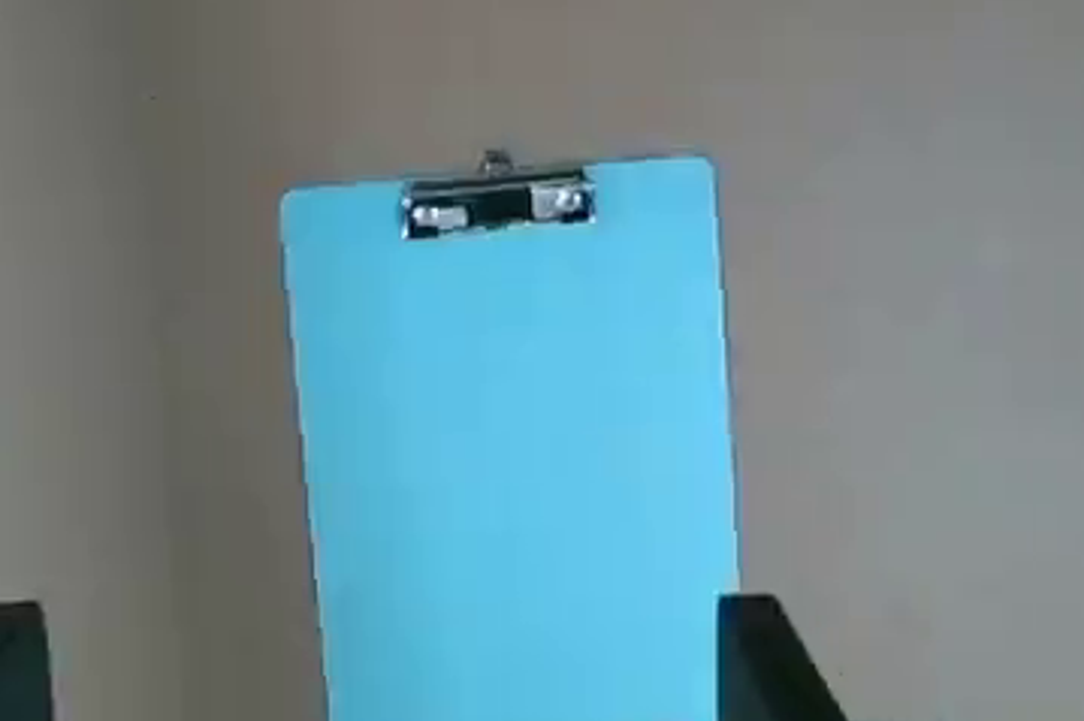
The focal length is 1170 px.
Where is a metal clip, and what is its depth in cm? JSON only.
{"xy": [502, 194], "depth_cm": 59.4}
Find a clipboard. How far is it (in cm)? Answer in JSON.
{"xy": [508, 336], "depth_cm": 60.3}
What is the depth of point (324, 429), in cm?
60.0
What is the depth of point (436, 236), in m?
0.597
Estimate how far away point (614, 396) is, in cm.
60.7
